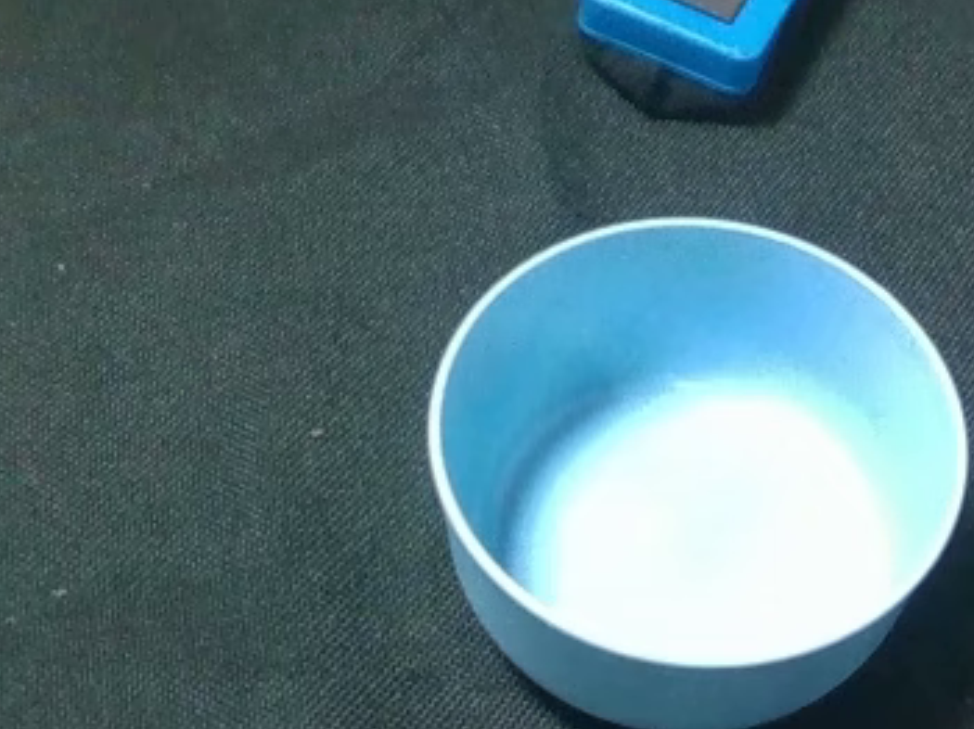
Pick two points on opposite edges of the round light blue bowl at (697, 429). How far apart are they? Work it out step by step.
True span ≈ 11.5 cm
Edge pixels: (535, 678), (828, 255)
Span in the image = √((828 − 535)² + (678 − 255)²) = 515 px
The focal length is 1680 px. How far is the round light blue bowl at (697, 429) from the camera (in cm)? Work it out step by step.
Distance from the camera = focal length × true span / span in the image = 1680 × 11.5 / 515 = 37.5 cm
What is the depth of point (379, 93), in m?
0.470
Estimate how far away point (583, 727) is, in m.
0.380
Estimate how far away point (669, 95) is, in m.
0.457
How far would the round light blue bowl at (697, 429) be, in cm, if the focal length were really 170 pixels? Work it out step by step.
Distance from the camera = focal length × true span / span in the image = 170 × 11.5 / 515 = 3.8 cm
